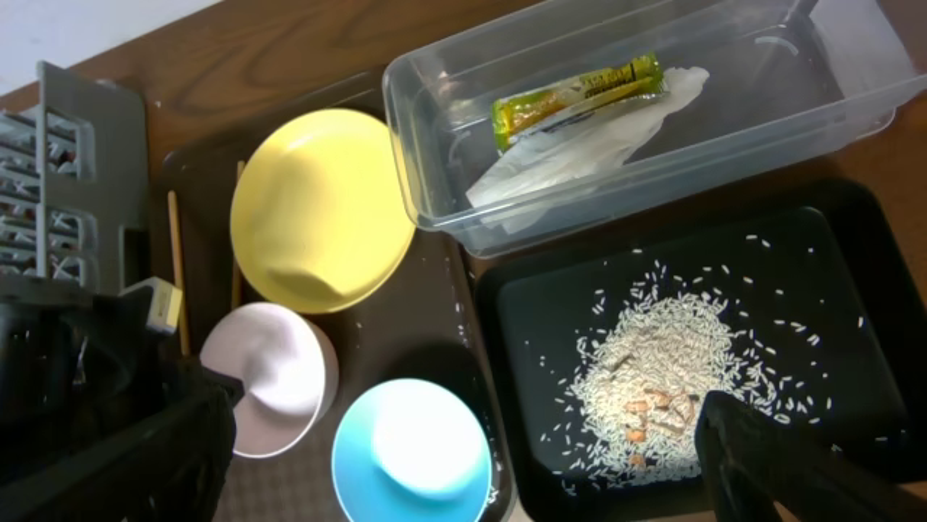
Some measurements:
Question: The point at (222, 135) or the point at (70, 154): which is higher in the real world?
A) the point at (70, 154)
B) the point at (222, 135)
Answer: A) the point at (70, 154)

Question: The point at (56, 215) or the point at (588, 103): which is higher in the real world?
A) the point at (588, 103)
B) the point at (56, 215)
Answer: B) the point at (56, 215)

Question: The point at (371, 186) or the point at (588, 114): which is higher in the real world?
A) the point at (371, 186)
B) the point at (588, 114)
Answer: B) the point at (588, 114)

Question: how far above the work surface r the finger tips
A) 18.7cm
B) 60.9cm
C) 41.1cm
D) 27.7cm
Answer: D) 27.7cm

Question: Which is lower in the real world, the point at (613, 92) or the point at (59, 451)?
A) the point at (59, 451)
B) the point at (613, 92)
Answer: B) the point at (613, 92)

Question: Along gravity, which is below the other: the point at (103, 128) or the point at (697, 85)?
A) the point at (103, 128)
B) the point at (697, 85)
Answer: B) the point at (697, 85)

